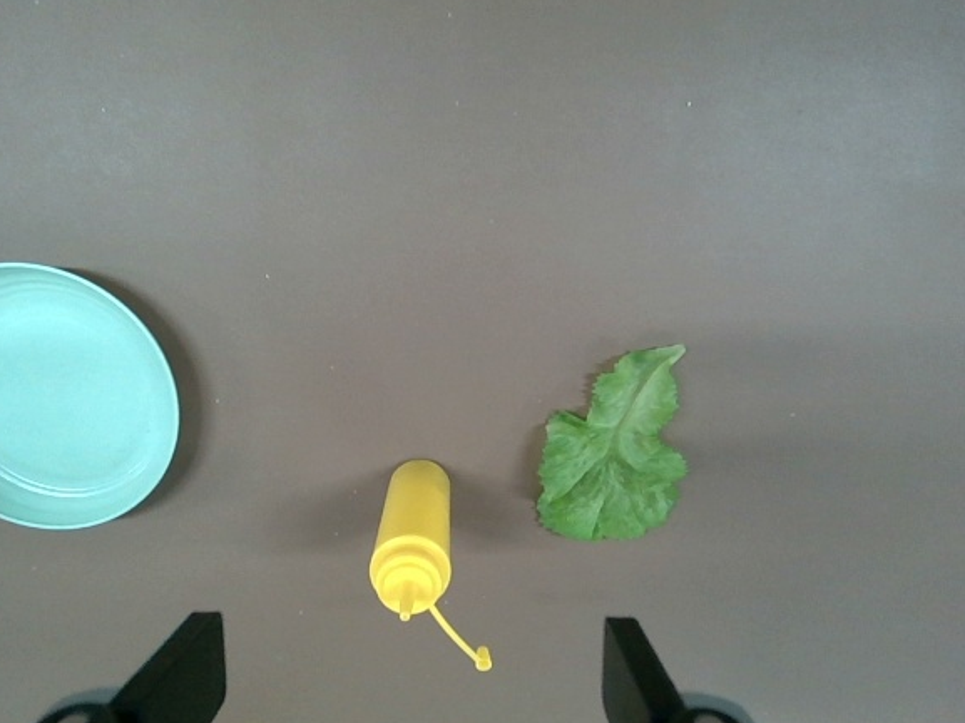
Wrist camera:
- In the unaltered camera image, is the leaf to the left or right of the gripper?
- right
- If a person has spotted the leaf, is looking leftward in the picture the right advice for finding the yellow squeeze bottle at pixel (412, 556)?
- yes
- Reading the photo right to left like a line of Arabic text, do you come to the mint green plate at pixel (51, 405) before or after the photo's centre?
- after
